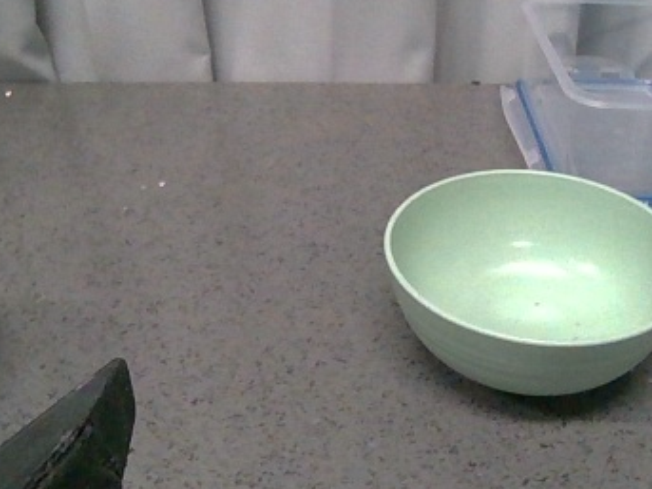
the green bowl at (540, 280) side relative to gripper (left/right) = right
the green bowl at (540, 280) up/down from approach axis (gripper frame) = down 0.162 metres
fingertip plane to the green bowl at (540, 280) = 0.250 metres
